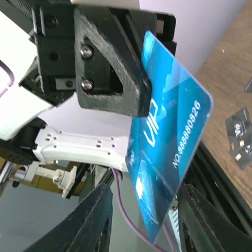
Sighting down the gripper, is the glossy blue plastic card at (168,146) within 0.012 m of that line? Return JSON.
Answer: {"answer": false}
